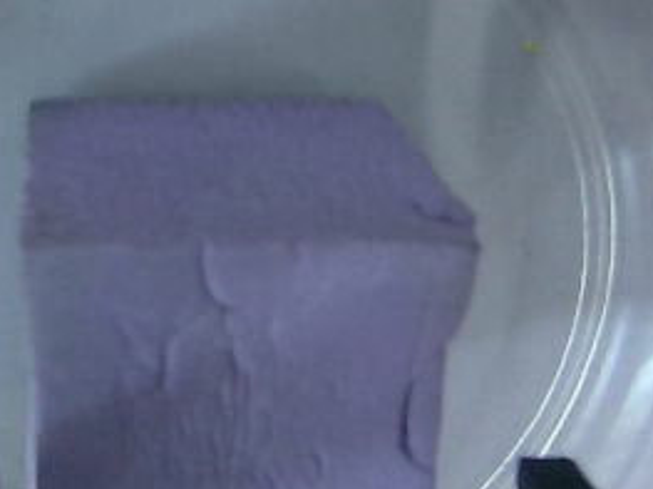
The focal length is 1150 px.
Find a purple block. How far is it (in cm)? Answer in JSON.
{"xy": [249, 269], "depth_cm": 14.4}
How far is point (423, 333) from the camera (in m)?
0.15
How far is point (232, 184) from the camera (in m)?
0.16
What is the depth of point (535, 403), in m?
0.22
